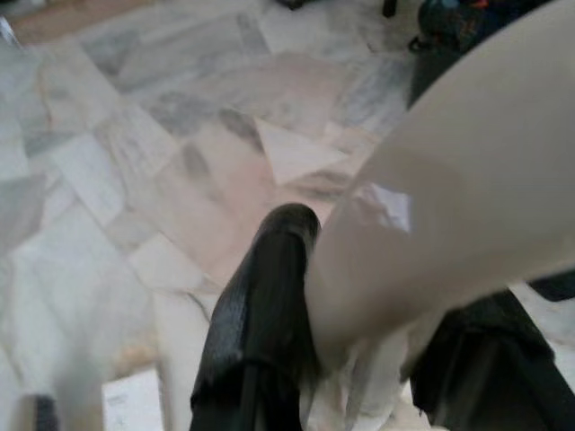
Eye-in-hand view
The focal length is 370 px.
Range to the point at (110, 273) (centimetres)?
86.2 centimetres
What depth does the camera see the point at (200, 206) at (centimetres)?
92.5 centimetres
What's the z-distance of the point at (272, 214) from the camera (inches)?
3.7 inches
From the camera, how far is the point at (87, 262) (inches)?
34.6 inches
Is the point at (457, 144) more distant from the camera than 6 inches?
Nope
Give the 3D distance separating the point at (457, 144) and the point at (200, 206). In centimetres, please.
90.1 centimetres
